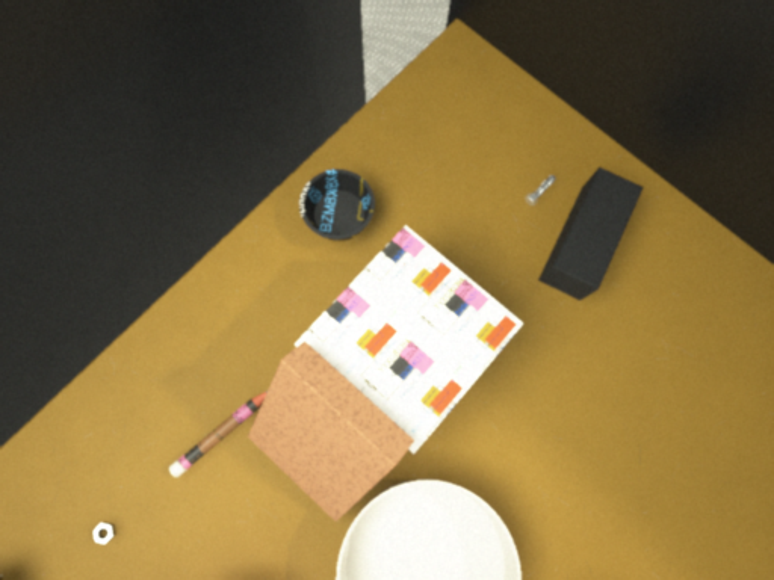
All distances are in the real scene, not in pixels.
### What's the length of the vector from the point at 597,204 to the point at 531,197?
5.8 cm

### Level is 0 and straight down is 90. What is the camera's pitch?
76 degrees

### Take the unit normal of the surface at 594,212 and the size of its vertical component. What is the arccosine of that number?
0 degrees

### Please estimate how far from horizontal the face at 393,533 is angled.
0 degrees

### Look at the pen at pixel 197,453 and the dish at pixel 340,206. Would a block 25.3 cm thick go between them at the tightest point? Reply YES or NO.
NO

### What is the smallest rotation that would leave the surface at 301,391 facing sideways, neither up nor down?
32 degrees

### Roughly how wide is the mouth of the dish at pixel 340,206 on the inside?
5.5 cm

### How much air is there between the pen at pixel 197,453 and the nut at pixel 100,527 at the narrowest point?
5.6 cm

